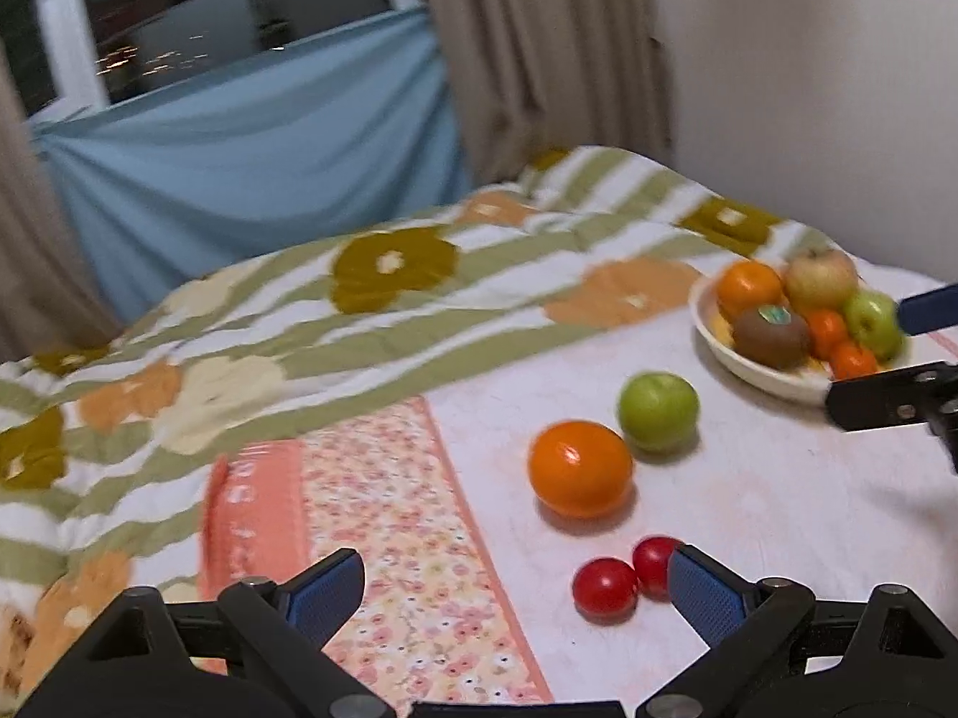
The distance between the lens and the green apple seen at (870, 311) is 35.0 centimetres.
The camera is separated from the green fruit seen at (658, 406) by 31.9 centimetres.
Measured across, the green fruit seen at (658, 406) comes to 5.3 centimetres.
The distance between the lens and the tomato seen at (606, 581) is 25.7 centimetres.
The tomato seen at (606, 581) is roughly 3.3 centimetres across.
